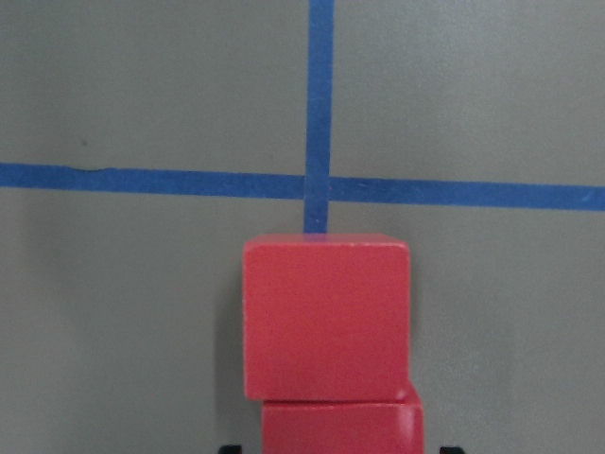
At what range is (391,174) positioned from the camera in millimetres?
180

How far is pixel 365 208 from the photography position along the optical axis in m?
0.181

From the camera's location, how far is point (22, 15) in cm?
17.9

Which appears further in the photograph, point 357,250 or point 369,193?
point 369,193

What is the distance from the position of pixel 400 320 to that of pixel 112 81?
0.483ft

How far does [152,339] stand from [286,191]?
85mm

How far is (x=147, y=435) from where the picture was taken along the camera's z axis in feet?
0.620

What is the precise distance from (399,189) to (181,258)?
96mm

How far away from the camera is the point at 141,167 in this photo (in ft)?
0.597

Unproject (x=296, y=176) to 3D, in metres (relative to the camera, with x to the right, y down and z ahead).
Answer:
(-0.003, -0.020, 0.181)

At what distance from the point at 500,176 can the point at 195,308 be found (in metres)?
0.138

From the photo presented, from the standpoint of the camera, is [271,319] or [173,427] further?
[173,427]

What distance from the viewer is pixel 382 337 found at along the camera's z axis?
0.443ft

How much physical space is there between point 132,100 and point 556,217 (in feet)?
0.594

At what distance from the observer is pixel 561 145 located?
0.178m

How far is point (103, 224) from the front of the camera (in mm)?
184

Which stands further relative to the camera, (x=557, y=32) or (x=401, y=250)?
(x=557, y=32)

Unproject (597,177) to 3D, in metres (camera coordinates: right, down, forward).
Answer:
(0.121, -0.020, 0.178)

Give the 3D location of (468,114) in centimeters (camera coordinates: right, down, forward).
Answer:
(6.7, -4.5, 17.8)

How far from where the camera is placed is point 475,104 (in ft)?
0.582

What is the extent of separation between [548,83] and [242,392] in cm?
18.0
